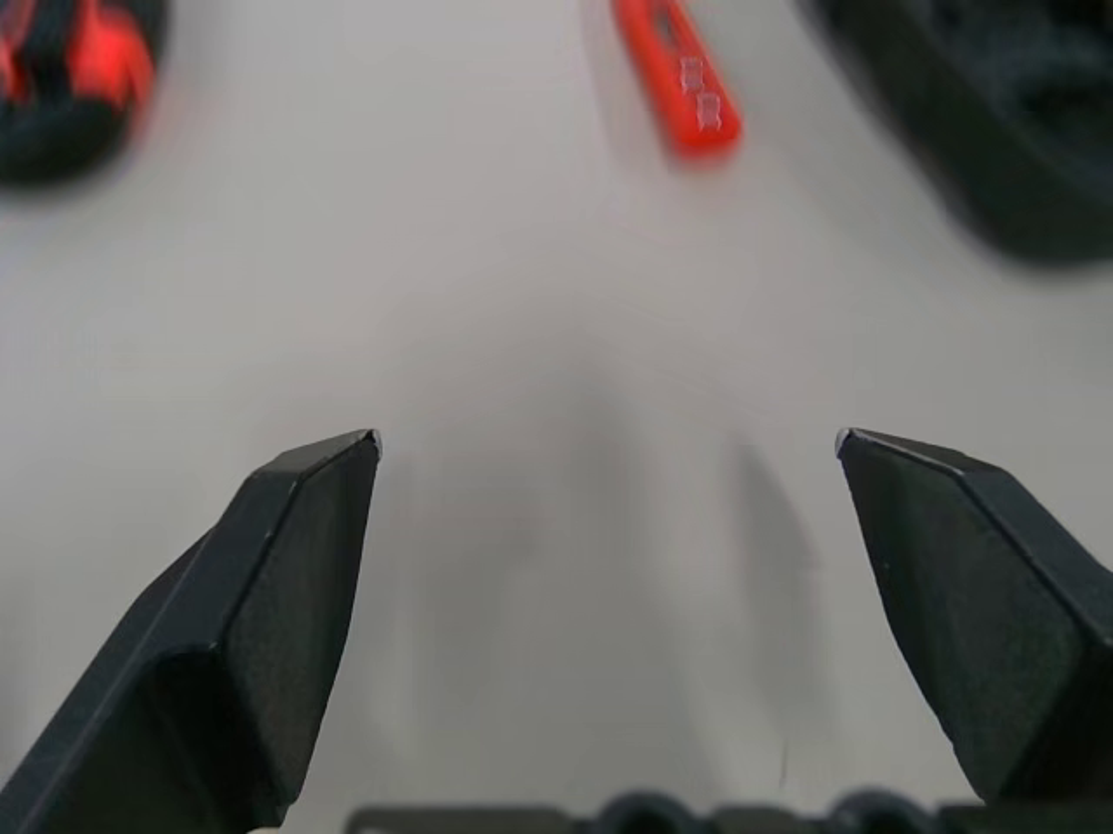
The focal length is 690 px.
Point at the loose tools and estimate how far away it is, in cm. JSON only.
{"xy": [679, 87], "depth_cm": 17.3}
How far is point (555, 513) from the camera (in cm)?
13.8
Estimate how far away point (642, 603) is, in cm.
13.3
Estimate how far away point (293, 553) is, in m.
0.070
